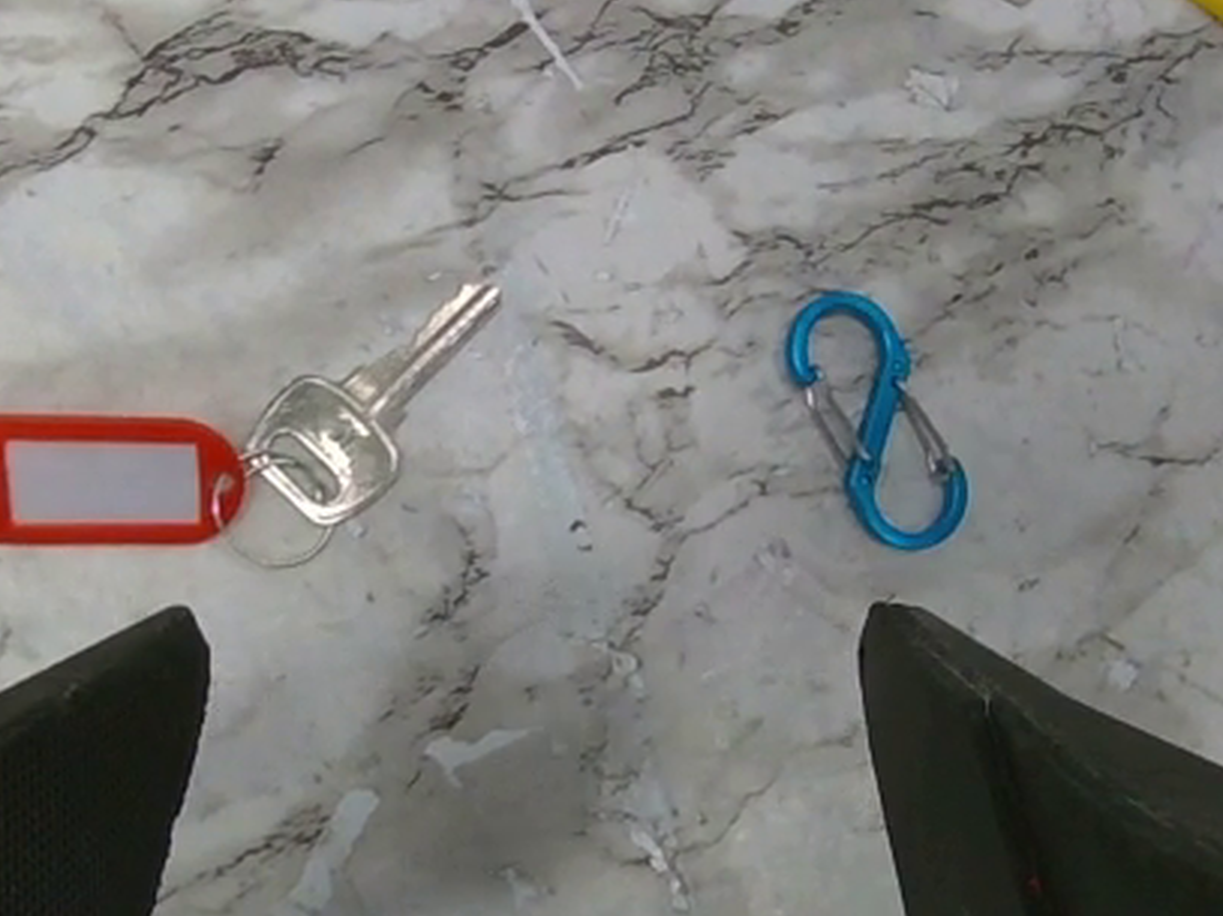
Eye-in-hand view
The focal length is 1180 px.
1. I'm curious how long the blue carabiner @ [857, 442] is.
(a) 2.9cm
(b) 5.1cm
(b) 5.1cm
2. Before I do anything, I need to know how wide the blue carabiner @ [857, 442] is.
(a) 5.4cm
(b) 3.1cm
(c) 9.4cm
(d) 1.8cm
(d) 1.8cm
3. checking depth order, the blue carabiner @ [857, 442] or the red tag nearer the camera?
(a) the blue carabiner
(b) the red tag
(b) the red tag
